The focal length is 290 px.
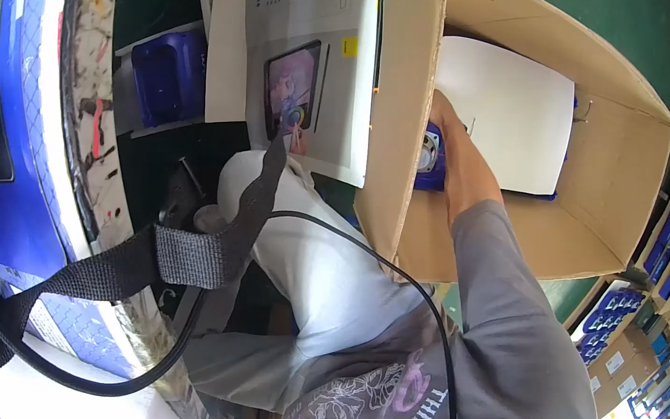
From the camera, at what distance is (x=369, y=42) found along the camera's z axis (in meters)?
0.396

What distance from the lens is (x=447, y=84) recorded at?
0.570 meters

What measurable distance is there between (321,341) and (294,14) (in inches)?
23.21

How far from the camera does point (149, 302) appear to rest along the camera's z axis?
0.099 metres

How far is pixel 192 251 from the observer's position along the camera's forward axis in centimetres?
9.0

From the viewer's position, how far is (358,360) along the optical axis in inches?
15.94

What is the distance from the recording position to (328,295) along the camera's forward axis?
367 millimetres

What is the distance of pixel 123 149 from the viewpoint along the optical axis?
708 mm

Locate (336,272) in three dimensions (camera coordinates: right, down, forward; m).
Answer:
(0.002, 0.080, 0.361)

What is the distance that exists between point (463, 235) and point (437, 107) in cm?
30.9

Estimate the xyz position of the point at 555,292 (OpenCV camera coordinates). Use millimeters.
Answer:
(1236, 427, 1198)

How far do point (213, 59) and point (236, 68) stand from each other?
6.1 centimetres

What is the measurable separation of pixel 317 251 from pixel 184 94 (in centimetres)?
49.2

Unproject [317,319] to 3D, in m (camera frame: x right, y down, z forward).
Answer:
(-0.024, 0.159, 0.398)

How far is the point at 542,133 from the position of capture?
2.083 ft

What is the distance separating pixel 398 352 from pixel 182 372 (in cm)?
34.3

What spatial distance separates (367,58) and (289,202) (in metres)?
0.263

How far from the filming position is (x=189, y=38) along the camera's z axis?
1.677 feet
